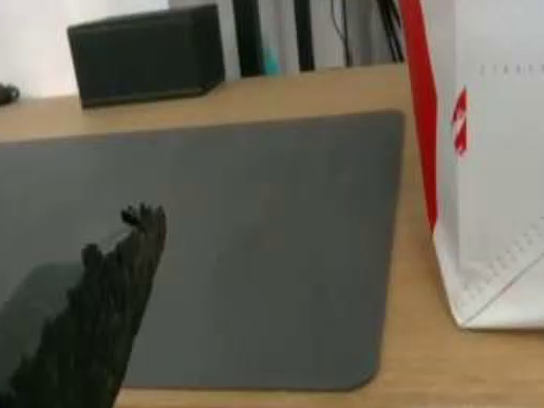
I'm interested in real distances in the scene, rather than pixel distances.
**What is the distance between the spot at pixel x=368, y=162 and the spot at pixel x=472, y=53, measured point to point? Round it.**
around 0.26 m

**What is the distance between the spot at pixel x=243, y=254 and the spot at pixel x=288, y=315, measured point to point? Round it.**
around 0.08 m

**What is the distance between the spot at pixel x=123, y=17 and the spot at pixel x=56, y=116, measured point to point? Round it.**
around 0.16 m

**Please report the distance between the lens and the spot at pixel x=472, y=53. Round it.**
around 0.22 m

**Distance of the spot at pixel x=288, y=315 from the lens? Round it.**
around 0.29 m

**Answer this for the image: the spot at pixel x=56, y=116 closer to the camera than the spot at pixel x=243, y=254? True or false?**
false

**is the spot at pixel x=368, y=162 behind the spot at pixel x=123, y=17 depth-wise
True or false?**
false

